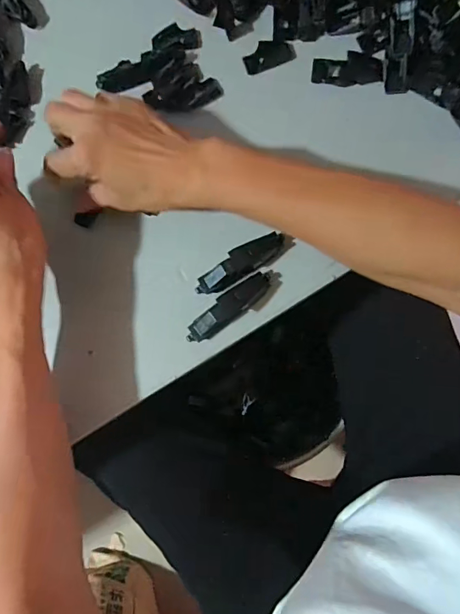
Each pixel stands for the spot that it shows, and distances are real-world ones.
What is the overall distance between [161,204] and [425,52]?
25.7 centimetres

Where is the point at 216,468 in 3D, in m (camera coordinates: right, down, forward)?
(-0.016, 0.198, 0.536)

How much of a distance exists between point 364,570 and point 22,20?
0.536m

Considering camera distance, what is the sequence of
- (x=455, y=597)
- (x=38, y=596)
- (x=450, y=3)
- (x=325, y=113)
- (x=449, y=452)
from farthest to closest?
(x=325, y=113) > (x=449, y=452) > (x=450, y=3) > (x=38, y=596) > (x=455, y=597)

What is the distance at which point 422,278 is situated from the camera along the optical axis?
287 mm

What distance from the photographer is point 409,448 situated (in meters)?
0.455

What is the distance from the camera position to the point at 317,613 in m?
0.251

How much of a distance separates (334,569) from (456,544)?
0.254 feet

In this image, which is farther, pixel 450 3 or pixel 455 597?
pixel 450 3

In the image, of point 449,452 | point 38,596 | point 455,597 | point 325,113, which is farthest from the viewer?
point 325,113

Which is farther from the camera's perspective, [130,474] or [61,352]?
[130,474]

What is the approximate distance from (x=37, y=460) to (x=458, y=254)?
0.996ft

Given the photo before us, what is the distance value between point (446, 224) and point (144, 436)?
40.2cm

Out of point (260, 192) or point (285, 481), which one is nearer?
point (260, 192)

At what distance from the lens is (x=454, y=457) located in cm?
44.9

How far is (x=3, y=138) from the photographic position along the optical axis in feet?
1.299

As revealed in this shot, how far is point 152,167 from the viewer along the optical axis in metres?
0.309

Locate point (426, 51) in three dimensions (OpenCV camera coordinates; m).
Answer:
(0.164, -0.213, 0.365)

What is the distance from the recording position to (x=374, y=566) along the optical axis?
269mm

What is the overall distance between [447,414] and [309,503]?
185 mm

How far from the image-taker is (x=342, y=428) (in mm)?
524

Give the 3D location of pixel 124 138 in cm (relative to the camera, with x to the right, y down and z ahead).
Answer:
(-7.3, -11.8, 30.5)

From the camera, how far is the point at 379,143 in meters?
0.491
